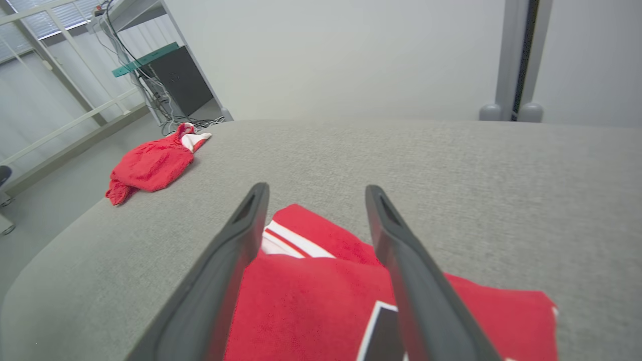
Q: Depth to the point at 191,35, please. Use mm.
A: about 850 mm
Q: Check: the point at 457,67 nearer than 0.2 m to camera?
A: nope
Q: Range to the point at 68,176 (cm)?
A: about 196.8 cm
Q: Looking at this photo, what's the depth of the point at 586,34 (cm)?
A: about 35.9 cm
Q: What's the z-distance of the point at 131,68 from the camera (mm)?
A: about 1613 mm
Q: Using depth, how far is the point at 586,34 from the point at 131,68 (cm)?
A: about 219.1 cm
